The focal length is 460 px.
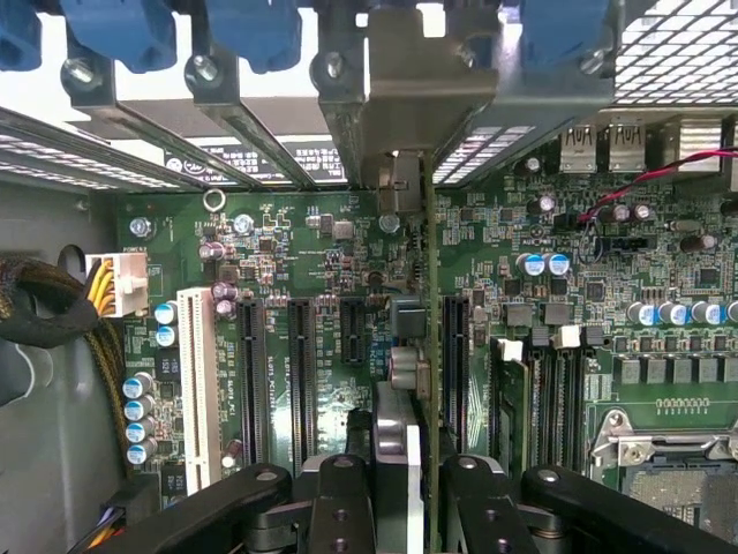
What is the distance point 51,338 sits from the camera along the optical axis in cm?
13.1

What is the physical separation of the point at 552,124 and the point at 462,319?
10.2cm

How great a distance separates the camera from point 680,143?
151 mm

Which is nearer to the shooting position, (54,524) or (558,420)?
(54,524)

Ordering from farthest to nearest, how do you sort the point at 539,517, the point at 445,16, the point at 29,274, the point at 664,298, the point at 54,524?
the point at 664,298, the point at 54,524, the point at 29,274, the point at 539,517, the point at 445,16

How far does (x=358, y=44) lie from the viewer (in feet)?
0.232

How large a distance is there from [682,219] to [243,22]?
7.32 inches

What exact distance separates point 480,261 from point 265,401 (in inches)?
4.09

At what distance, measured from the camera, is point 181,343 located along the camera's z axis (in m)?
0.173

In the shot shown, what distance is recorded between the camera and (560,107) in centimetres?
7.4

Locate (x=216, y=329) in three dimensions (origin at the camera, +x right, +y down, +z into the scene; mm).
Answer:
(-61, 19, 182)

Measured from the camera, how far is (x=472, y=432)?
18.6 cm

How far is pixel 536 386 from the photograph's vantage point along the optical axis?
0.184 metres

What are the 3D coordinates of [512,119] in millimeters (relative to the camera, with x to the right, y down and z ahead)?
(26, -29, 81)

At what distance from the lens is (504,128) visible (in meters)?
0.087

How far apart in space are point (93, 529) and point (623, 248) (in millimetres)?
222

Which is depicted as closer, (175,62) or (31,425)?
(175,62)
